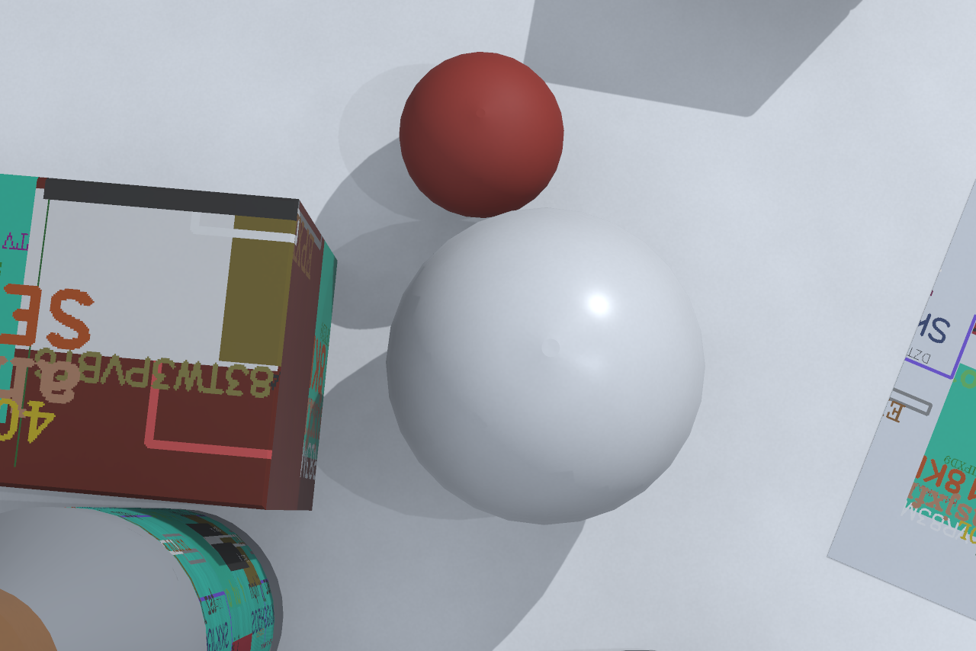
The spot at pixel (x=502, y=287) further away than the spot at pixel (x=876, y=541)?
no
What's the depth of the ball at (x=481, y=135) in this frame? [mm] Tell me briefly.
It's roughly 332 mm from the lens.
How far from the camera would you say the spot at pixel (x=62, y=19) is? [mm] Tell me briefly.
The spot at pixel (x=62, y=19) sits about 377 mm away.
How far away from the viewer does the spot at pixel (x=467, y=99) sit? [mm] Tell me briefly.
Close to 333 mm.
Camera-to-spot at pixel (x=78, y=274) range? [mm] Tell me briefly.
Its depth is about 293 mm.
Okay, the spot at pixel (x=222, y=489) versus the spot at pixel (x=405, y=107): which one's closer to the camera? Tell me briefly.
the spot at pixel (x=222, y=489)
